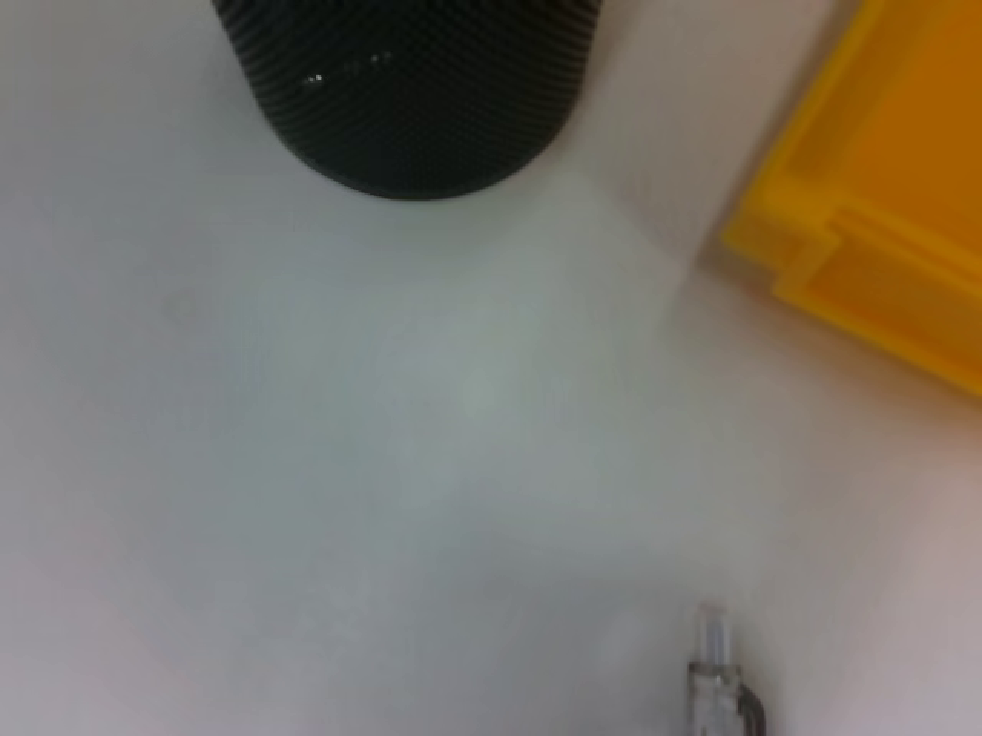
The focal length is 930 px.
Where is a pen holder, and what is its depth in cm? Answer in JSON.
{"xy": [407, 92], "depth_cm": 16.3}
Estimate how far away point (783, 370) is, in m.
0.21
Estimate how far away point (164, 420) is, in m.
0.20
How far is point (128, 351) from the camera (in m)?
0.20
